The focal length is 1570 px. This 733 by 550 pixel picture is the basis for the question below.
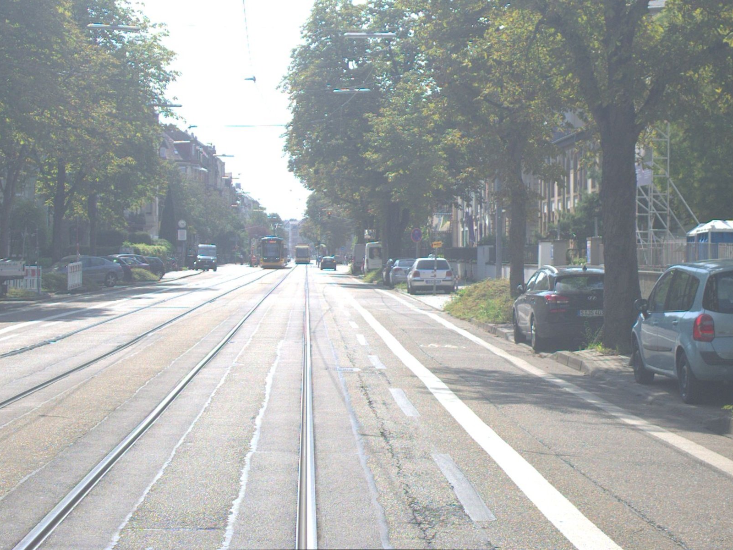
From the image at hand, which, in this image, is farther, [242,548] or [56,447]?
[56,447]

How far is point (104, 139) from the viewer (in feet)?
205

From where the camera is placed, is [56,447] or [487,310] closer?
[56,447]

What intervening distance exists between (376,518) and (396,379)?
10.3 metres

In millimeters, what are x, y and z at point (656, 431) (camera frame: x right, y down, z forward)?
(2759, 1481, 14939)

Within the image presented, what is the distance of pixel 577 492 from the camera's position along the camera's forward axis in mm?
10746

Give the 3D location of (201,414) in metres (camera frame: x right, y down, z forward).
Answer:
(-1.58, 1.33, 15.05)

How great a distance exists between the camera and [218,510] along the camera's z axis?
9.39 metres

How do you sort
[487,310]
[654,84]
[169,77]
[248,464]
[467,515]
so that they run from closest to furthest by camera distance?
[467,515] < [248,464] < [654,84] < [487,310] < [169,77]

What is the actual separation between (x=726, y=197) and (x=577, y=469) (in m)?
47.0

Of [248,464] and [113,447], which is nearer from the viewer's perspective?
[248,464]

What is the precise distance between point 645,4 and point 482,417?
29.7 ft

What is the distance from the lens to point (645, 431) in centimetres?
1484

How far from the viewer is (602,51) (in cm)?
2415

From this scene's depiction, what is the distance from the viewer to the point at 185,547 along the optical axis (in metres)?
8.40

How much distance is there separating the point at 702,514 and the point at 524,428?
461 cm

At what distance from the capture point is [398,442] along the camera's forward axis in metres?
13.0

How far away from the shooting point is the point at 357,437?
13469 millimetres

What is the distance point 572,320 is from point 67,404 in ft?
41.4

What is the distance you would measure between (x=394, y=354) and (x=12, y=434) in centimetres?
1228

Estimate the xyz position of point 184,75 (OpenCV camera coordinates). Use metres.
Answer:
(-8.66, -9.42, 74.75)

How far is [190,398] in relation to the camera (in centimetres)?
1677

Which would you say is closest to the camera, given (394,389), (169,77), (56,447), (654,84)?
(56,447)
